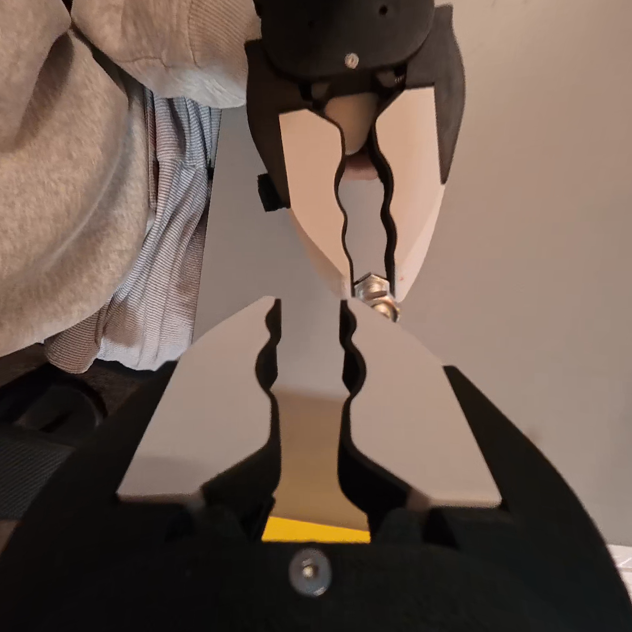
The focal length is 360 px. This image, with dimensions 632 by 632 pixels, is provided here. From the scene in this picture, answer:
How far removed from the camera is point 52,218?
232 millimetres

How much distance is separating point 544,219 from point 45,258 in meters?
0.400

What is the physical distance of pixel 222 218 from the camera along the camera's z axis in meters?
0.318

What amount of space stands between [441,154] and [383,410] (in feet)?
0.422

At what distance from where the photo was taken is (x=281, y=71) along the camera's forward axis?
158 millimetres

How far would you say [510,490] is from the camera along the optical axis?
66 mm

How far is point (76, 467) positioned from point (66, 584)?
0.83 inches

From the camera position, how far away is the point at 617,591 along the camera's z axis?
0.052 m

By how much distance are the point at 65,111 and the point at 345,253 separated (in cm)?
24.2

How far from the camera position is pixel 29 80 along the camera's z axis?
0.229m

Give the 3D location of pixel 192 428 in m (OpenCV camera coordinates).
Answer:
(-0.026, 0.024, 0.075)

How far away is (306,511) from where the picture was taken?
378 mm

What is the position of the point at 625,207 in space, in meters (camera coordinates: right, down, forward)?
(0.272, -0.096, 0.323)

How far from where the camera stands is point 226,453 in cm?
7.0

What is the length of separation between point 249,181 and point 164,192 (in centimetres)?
10.5

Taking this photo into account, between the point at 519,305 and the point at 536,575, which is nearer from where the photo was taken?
the point at 536,575

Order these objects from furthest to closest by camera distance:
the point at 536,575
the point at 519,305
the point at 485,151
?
the point at 519,305 > the point at 485,151 > the point at 536,575

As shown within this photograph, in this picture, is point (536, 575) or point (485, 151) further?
point (485, 151)

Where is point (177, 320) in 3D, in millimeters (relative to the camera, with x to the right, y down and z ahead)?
(-154, 5, 397)

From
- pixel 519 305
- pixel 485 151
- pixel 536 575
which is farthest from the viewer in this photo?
pixel 519 305

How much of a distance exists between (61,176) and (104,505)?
259 mm

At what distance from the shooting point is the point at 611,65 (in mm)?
300

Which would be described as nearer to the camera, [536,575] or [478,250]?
[536,575]
